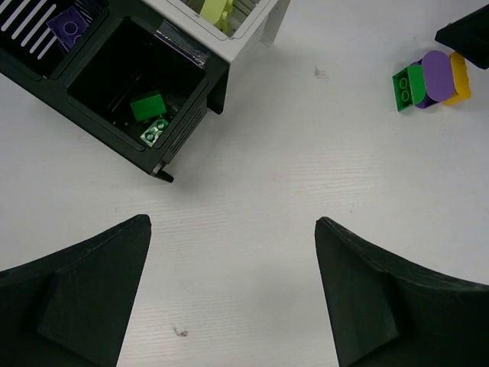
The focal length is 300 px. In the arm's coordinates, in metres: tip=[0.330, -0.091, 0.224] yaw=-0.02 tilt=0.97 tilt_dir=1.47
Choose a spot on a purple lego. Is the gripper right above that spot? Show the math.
Purple lego: at (69, 26)
Going straight down, the gripper lands at: (215, 217)
Offset right in the image ~ -0.146 m
Offset up in the image ~ 0.182 m
Image right, in the arm's axes = (cos(yaw), sin(yaw)) = (cos(-0.02), sin(-0.02)) = (1.000, -0.020)
Image up, in the arm's axes = (-sin(yaw), cos(yaw)) = (0.020, 1.000)
Move = offset right * image right + offset up * image up = -0.146 * (1.000, -0.020) + 0.182 * (0.020, 1.000) = (-0.142, 0.185) m
Target = tip + move = (0.330, -0.091) + (-0.142, 0.185) = (0.188, 0.094) m
Length of the move = sqrt((-0.142)**2 + 0.185**2) = 0.233 m
Lined up (within 0.02 m)? 0.233 >= 0.02, so no
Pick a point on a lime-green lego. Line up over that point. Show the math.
Lime-green lego: at (148, 106)
Going straight down, the gripper lands at: (215, 217)
Offset right in the image ~ -0.070 m
Offset up in the image ~ 0.109 m
Image right, in the arm's axes = (cos(yaw), sin(yaw)) = (cos(-0.02), sin(-0.02)) = (1.000, -0.020)
Image up, in the arm's axes = (-sin(yaw), cos(yaw)) = (0.020, 1.000)
Move = offset right * image right + offset up * image up = -0.070 * (1.000, -0.020) + 0.109 * (0.020, 1.000) = (-0.068, 0.110) m
Target = tip + move = (0.330, -0.091) + (-0.068, 0.110) = (0.262, 0.019) m
Length of the move = sqrt((-0.068)**2 + 0.110**2) = 0.129 m
Lined up already (within 0.02 m)? 0.129 >= 0.02, so no
